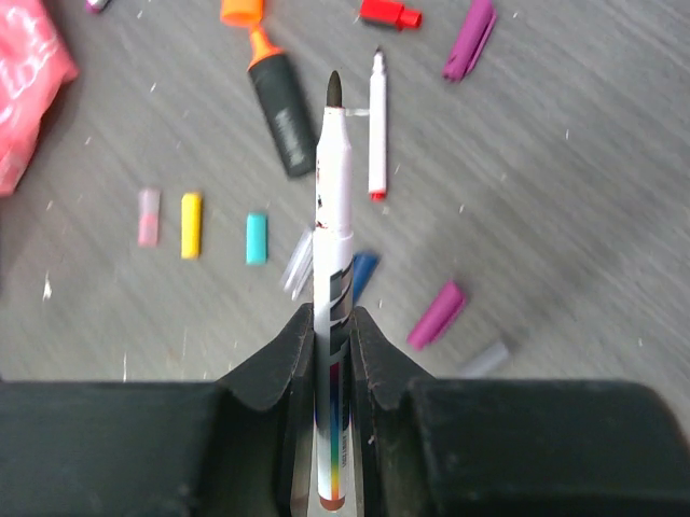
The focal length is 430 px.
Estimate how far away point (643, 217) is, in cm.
20.3
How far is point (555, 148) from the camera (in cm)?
21.5
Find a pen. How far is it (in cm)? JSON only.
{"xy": [334, 161], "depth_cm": 9.3}
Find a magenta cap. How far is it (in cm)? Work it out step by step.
Position in the image: (444, 309)
Edges: (417, 348), (458, 289)
Size in the image = √((458 − 417)² + (348 − 289)²) = 72 px
Real size ≈ 4.0 cm
Distance = focal length × real size ÷ size in the image = 430 × 4.0 ÷ 72 = 23.9 cm
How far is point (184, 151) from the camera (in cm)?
29.5
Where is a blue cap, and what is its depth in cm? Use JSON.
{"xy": [364, 264], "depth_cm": 24.1}
